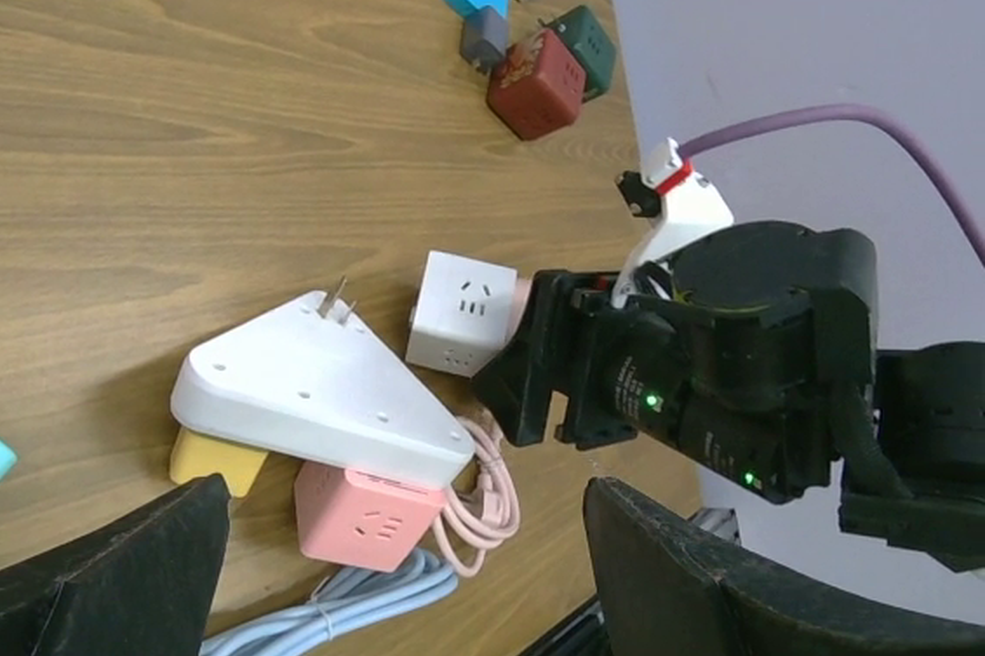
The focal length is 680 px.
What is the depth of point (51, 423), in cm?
31.0
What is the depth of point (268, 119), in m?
0.409
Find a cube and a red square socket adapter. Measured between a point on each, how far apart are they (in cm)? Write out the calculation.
Cube: pixel (484, 44), depth ≈ 53.1 cm
Red square socket adapter: pixel (538, 84), depth ≈ 52.9 cm
Gap in the image plane ≈ 5.3 cm
Depth gap = 53.1 - 52.9 = 0.2 cm
Distance = √(gap in the image plane² + depth gap²) = √(5.3² + 0.2²) = 5.3 cm
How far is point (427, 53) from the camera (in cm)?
51.7
